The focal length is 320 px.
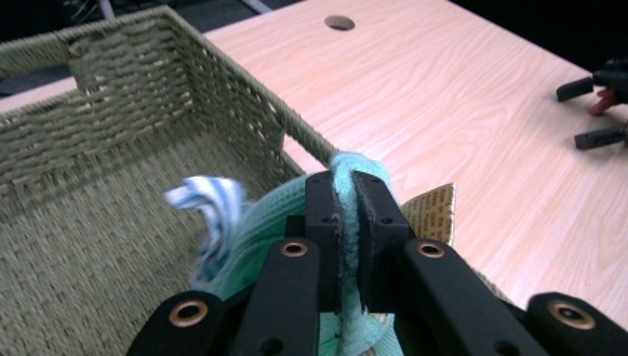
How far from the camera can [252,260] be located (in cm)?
12.1

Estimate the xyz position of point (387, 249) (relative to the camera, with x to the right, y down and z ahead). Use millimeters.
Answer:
(18, 18, 79)

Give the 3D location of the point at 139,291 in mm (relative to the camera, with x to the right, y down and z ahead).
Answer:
(-131, 85, 240)

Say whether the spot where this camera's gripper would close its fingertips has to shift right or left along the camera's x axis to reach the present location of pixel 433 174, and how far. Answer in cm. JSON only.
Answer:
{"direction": "right", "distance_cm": 11.9}

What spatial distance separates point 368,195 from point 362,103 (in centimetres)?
32.7

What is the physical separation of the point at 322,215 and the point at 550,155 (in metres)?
0.422

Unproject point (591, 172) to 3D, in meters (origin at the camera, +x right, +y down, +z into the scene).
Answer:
(0.331, -0.006, 0.380)

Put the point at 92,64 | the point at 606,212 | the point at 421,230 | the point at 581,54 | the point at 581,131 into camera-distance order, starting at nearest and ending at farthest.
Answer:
1. the point at 421,230
2. the point at 92,64
3. the point at 606,212
4. the point at 581,131
5. the point at 581,54

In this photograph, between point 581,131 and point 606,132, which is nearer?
point 606,132

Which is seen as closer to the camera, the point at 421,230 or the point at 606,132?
the point at 421,230

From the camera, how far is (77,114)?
27.1 cm

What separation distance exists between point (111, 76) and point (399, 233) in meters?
0.286

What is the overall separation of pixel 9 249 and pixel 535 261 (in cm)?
44.6

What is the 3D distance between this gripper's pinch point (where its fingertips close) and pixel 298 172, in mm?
137

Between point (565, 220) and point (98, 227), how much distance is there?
0.446 m

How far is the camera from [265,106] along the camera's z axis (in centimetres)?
22.7

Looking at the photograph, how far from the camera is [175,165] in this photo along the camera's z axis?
310mm

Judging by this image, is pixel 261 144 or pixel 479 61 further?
pixel 479 61

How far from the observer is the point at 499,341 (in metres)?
0.048

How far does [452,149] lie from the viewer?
0.374 meters

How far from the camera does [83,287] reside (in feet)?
0.775

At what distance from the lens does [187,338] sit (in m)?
0.051

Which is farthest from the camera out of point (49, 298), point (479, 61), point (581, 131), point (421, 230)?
point (479, 61)

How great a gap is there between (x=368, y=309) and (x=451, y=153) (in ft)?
1.068

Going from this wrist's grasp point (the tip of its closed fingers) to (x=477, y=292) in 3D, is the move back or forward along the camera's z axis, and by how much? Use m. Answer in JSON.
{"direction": "back", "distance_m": 0.055}

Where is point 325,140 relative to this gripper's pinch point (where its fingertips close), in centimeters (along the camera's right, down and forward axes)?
(-0.3, -3.1, 8.6)

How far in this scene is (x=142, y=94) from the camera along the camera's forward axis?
29.6cm
